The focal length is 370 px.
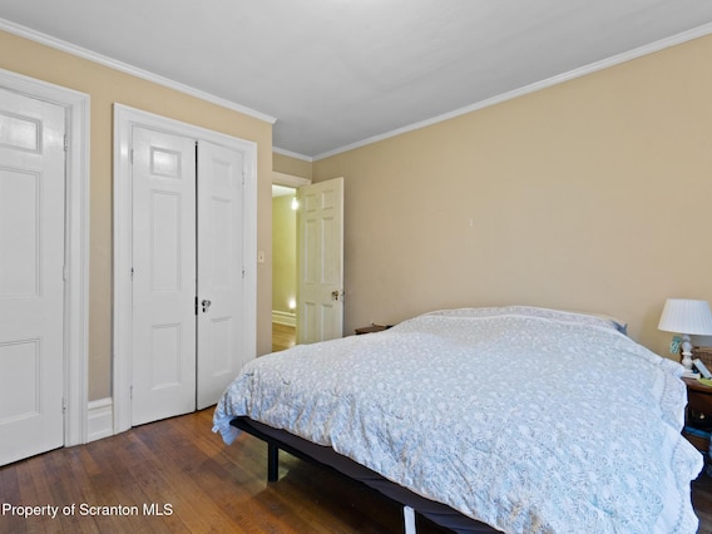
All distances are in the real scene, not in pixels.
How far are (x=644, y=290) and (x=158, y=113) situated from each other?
3685 millimetres

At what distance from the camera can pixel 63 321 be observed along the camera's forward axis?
2382mm

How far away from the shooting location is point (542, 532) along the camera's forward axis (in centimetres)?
104

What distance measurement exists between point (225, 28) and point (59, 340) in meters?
2.22

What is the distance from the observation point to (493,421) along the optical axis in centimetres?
128

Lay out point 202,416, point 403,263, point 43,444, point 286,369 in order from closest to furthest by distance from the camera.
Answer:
point 286,369
point 43,444
point 202,416
point 403,263

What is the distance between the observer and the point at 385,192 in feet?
13.1

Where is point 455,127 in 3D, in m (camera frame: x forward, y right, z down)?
(3.40, 0.92, -1.29)

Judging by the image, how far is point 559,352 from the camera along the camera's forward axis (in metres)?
2.05

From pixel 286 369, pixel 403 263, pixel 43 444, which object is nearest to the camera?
pixel 286 369

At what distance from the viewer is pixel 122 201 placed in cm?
260

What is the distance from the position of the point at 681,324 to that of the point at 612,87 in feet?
5.36

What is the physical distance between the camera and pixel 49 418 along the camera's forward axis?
2329 mm

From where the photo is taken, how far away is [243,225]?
332 cm

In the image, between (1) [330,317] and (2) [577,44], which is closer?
(2) [577,44]

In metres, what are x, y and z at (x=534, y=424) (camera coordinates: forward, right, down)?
(1.24, 0.60, 0.53)

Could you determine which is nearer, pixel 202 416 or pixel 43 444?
pixel 43 444

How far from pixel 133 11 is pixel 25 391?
7.68 feet

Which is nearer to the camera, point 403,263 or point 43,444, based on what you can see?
point 43,444

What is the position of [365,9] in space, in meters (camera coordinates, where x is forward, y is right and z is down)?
(2.00, 0.05, -1.40)

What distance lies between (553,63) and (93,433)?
13.3ft

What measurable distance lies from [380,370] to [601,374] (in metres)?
1.02

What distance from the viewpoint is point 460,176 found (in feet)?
11.1
